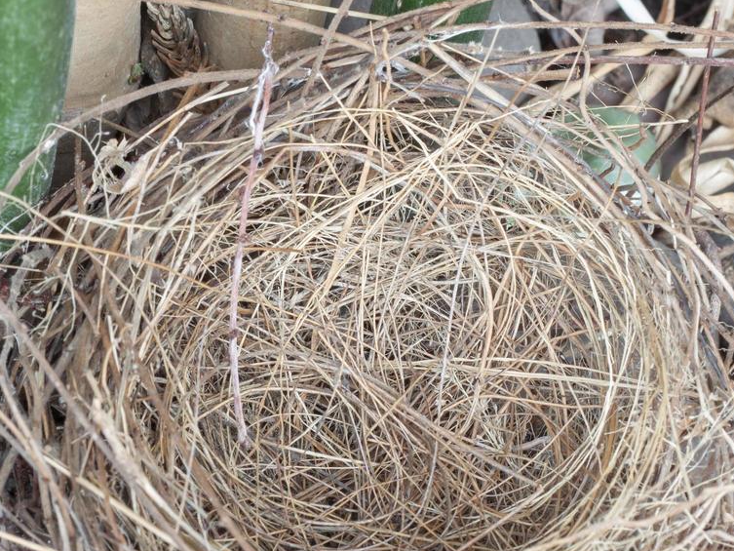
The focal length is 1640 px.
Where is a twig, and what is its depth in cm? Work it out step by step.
Location: (243, 217)
Opposite edges: (240, 442), (271, 25)
Apparent span = sqrt((271 - 240)**2 + (442 - 25)**2) = 418 px
Actual span ~ 6.1 cm
Distance from the camera = focal length * actual span / apparent span = 1640 * 6.1 / 418 = 23.9 cm
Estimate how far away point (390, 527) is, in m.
0.267
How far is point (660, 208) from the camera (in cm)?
25.6
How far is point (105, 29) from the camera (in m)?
0.249
